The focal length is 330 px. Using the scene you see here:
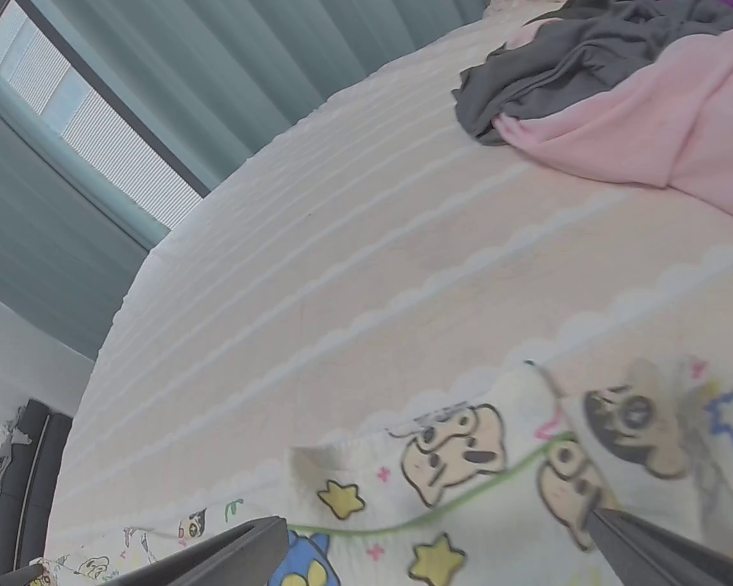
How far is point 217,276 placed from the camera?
1.605ft

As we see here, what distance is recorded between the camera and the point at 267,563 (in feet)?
0.233

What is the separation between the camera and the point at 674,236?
132 mm

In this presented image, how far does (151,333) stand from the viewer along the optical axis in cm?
56.4

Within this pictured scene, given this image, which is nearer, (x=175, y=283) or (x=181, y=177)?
(x=175, y=283)

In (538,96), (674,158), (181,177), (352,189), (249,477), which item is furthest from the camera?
(181,177)

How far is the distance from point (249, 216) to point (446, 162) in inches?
15.64

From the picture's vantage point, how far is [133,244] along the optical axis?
5.571 ft

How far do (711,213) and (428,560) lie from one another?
23.5 centimetres

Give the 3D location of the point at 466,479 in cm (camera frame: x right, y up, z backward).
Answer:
(3.9, -7.5, -11.5)

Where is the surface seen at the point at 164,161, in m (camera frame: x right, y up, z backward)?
(-0.990, 0.656, -1.499)

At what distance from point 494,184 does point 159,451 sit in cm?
40.8

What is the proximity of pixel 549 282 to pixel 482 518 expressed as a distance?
0.409 ft

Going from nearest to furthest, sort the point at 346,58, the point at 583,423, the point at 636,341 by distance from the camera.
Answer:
the point at 583,423, the point at 636,341, the point at 346,58

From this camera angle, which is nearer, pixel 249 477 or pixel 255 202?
pixel 249 477

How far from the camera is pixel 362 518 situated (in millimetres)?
131

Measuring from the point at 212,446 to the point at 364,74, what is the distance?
1483 mm

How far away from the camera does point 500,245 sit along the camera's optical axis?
199mm

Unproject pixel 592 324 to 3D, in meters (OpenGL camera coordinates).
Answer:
(0.106, -0.012, -0.133)

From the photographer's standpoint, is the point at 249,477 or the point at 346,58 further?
the point at 346,58

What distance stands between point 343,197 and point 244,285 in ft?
0.514

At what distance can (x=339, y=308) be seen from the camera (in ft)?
0.827

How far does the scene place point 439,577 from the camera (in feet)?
0.319
